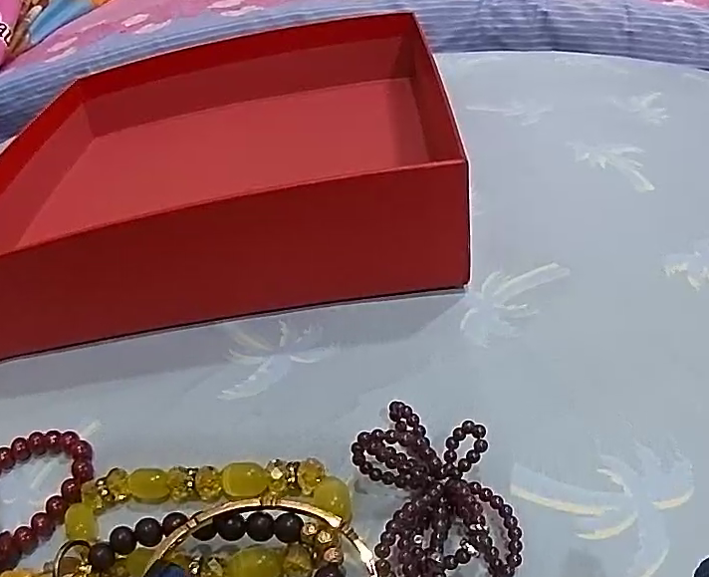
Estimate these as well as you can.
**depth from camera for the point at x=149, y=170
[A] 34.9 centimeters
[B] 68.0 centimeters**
A

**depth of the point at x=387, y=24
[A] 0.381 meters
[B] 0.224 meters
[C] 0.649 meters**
A

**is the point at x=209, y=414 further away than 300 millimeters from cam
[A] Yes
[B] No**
B

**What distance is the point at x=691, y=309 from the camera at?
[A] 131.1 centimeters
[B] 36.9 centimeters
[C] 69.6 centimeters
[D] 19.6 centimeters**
D

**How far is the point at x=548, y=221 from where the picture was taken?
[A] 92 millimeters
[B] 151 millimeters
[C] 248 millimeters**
C

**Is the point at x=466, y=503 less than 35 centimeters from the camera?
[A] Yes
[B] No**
A

